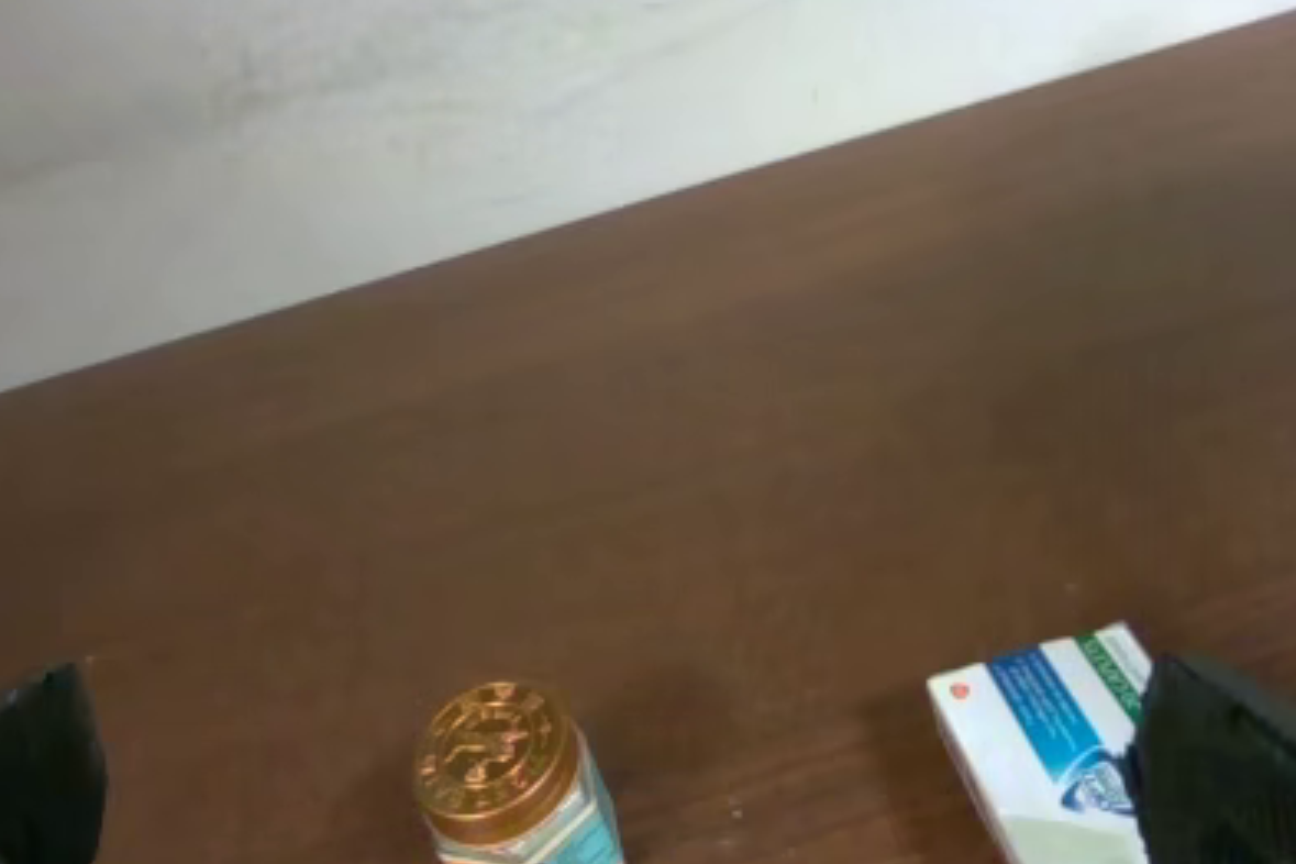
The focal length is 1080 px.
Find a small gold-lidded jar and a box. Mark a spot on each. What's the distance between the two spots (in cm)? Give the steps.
Small gold-lidded jar: at (516, 806), depth ≈ 23.5 cm
Box: at (1037, 710), depth ≈ 24.6 cm
Offset in the image plane ≈ 12.0 cm
Depth offset = 24.6 - 23.5 = 1.1 cm
Straight-line distance = √(offset in the image plane² + depth offset²) = √(12.0² + 1.1²) = 12.1 cm
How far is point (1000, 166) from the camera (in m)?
0.546
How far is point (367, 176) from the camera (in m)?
0.607
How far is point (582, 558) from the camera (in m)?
0.374
